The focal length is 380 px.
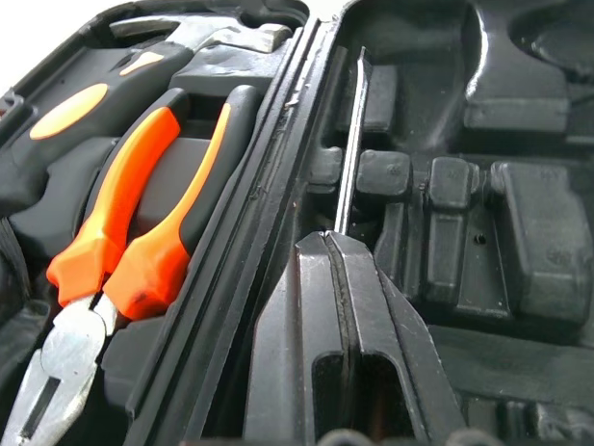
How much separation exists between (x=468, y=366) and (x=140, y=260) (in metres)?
0.099

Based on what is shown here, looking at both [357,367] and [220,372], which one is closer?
[357,367]

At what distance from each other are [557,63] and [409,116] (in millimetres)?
62

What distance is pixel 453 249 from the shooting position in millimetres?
113

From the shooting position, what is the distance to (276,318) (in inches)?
2.62

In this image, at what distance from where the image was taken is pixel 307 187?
13.1 cm

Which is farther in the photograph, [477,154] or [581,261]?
[477,154]

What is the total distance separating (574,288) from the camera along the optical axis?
0.320ft

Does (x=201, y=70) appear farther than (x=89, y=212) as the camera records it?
Yes

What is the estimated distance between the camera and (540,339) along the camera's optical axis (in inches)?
4.15

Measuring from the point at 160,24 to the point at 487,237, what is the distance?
20.8 cm

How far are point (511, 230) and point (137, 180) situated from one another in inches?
5.08

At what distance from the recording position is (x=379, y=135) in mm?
154

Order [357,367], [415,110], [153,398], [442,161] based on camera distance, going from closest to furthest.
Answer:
[357,367], [153,398], [442,161], [415,110]

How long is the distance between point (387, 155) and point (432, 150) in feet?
0.099

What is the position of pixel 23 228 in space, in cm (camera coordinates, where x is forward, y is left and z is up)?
(13.7, 10.0, -0.2)

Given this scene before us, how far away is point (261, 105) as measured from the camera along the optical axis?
0.514 ft

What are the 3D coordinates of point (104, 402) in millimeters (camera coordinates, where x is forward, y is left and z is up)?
(101, 52, -48)

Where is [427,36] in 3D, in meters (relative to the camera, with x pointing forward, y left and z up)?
(0.188, -0.065, 0.093)

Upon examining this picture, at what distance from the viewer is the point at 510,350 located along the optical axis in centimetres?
10.6

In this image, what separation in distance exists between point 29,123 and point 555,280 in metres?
0.218

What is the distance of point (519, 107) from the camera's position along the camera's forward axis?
0.140m

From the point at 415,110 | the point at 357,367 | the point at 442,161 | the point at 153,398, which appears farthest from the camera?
the point at 415,110
